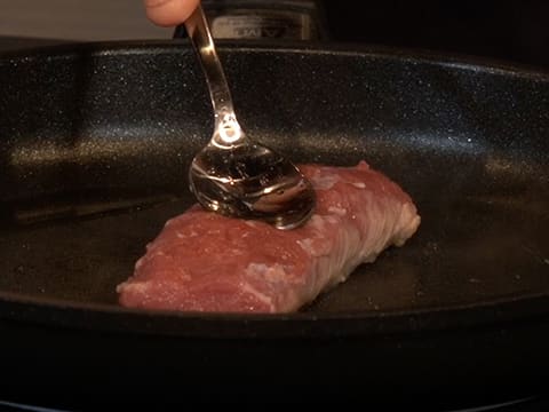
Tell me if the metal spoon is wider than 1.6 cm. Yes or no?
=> yes
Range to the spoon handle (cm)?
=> roughly 75.1 cm
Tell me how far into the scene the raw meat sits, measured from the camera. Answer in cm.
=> roughly 67.5 cm
